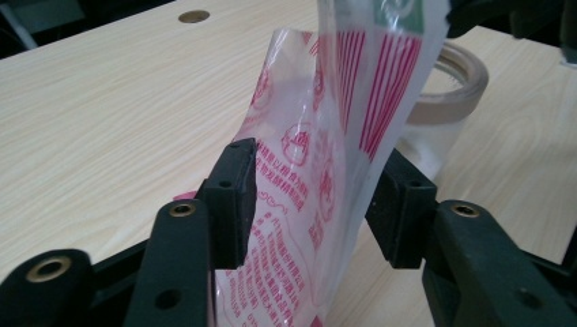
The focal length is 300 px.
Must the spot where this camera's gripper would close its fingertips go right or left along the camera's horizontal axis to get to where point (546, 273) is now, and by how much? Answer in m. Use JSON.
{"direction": "right", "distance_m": 0.047}

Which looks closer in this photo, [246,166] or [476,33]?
[246,166]

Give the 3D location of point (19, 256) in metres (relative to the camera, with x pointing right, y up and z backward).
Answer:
(-0.188, -0.065, -0.205)

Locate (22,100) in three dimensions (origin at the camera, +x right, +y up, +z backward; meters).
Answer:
(-0.299, 0.072, -0.329)

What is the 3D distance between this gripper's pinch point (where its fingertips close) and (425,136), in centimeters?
10.1

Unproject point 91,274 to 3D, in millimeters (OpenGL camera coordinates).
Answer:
(-41, -23, -61)

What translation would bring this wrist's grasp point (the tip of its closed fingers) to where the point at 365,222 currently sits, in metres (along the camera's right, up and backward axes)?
(0.046, -0.041, -0.104)

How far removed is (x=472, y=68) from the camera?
0.18 m

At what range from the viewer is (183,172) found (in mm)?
251

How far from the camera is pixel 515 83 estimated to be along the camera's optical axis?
12.73 inches

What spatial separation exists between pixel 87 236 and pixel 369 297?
7.92 inches

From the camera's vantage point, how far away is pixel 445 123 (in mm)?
169

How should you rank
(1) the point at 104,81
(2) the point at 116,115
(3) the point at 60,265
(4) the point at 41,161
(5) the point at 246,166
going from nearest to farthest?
(3) the point at 60,265
(5) the point at 246,166
(4) the point at 41,161
(2) the point at 116,115
(1) the point at 104,81

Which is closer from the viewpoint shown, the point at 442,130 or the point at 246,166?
the point at 246,166

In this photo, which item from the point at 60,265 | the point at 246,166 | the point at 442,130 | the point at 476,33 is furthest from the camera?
the point at 476,33

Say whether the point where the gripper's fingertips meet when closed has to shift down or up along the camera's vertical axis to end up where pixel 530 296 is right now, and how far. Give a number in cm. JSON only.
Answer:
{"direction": "down", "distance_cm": 2.1}

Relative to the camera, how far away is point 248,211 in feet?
0.29

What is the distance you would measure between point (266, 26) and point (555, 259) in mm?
412

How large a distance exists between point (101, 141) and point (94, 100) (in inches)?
2.96

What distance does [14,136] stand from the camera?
11.35 inches

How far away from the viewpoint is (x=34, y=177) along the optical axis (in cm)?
25.2

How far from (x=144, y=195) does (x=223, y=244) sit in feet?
0.60

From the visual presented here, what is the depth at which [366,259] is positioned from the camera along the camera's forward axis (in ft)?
0.65

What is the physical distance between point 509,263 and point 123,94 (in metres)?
0.37

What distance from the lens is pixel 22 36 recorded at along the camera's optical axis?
1.25 metres

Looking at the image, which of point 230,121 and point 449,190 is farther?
point 230,121

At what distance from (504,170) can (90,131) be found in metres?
0.38
